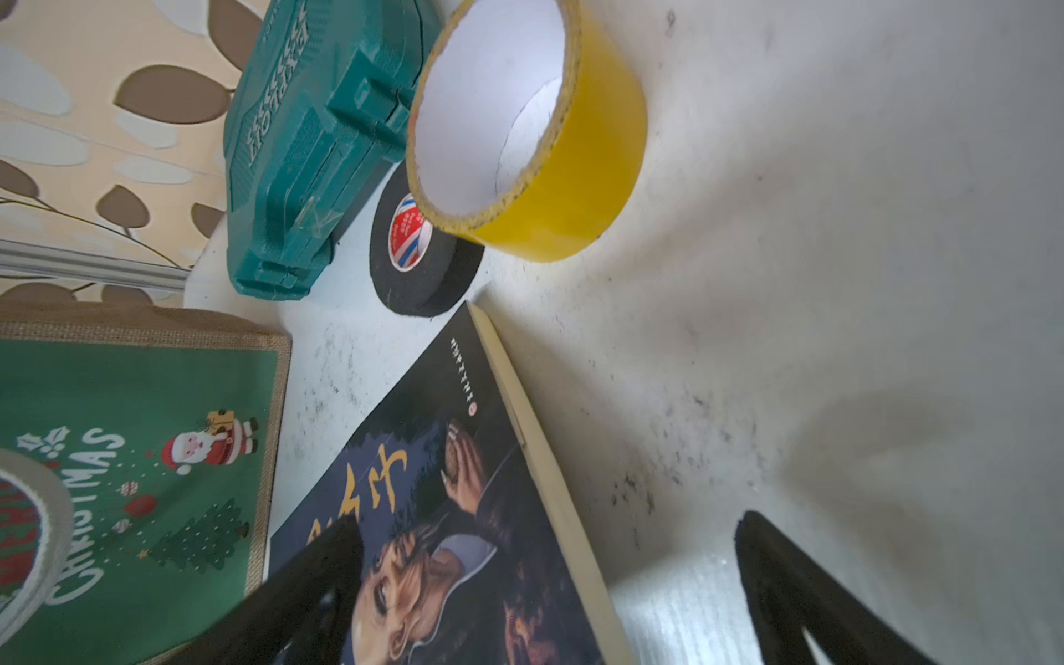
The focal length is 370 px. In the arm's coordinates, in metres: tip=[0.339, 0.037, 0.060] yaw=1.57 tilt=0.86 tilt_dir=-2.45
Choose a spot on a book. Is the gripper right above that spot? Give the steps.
Book: at (482, 578)
Going straight down, the gripper lands at: (631, 492)
Offset right in the picture ~ -0.039 m
Offset up in the picture ~ -0.025 m
Picture right, in the arm's axes = (cos(yaw), sin(yaw)) = (cos(1.57), sin(1.57)) = (0.001, 1.000)
Picture up, in the arm's axes = (-sin(yaw), cos(yaw)) = (-1.000, 0.001)
Move = offset right * picture right + offset up * picture up = -0.039 * (0.001, 1.000) + (-0.025) * (-1.000, 0.001) = (0.025, -0.039) m
Goal = tip + move = (0.339, 0.037) + (0.025, -0.039) = (0.364, -0.002) m
Length of the move = sqrt(0.025**2 + (-0.039)**2) = 0.046 m
Lined up (within 0.02 m)? 0.046 >= 0.02, so no
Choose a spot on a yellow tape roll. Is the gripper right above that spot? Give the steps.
Yellow tape roll: at (563, 199)
Going straight down, the gripper lands at: (631, 492)
Offset right in the picture ~ -0.007 m
Offset up in the picture ~ 0.097 m
Picture right, in the arm's axes = (cos(yaw), sin(yaw)) = (cos(1.57), sin(1.57)) = (0.001, 1.000)
Picture up, in the arm's axes = (-sin(yaw), cos(yaw)) = (-1.000, 0.001)
Move = offset right * picture right + offset up * picture up = -0.007 * (0.001, 1.000) + 0.097 * (-1.000, 0.001) = (-0.097, -0.007) m
Goal = tip + move = (0.339, 0.037) + (-0.097, -0.007) = (0.242, 0.030) m
Length of the move = sqrt((-0.097)**2 + (-0.007)**2) = 0.097 m
Lined up (within 0.02 m)? 0.097 >= 0.02, so no
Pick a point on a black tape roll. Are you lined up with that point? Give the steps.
Black tape roll: at (423, 273)
Going straight down, the gripper lands at: (631, 492)
Offset right in the picture ~ -0.106 m
Offset up in the picture ~ 0.092 m
Picture right, in the arm's axes = (cos(yaw), sin(yaw)) = (cos(1.57), sin(1.57)) = (0.001, 1.000)
Picture up, in the arm's axes = (-sin(yaw), cos(yaw)) = (-1.000, 0.001)
Move = offset right * picture right + offset up * picture up = -0.106 * (0.001, 1.000) + 0.092 * (-1.000, 0.001) = (-0.092, -0.106) m
Goal = tip + move = (0.339, 0.037) + (-0.092, -0.106) = (0.247, -0.069) m
Length of the move = sqrt((-0.092)**2 + (-0.106)**2) = 0.140 m
Lined up (within 0.02 m)? 0.140 >= 0.02, so no
